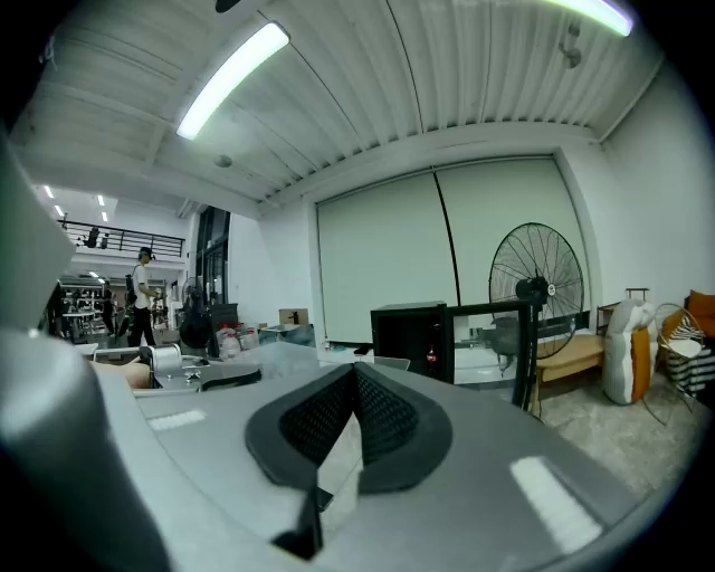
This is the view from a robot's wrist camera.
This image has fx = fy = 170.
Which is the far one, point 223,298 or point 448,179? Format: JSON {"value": "point 223,298"}
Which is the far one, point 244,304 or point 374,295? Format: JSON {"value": "point 244,304"}
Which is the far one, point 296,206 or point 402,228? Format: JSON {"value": "point 296,206"}
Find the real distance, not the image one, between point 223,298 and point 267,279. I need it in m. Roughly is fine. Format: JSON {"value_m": 2.6}
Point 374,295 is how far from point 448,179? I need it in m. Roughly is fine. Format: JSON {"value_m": 1.8}
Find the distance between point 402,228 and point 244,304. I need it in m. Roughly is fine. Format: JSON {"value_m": 3.3}
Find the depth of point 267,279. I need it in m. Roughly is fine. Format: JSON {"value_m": 2.8}
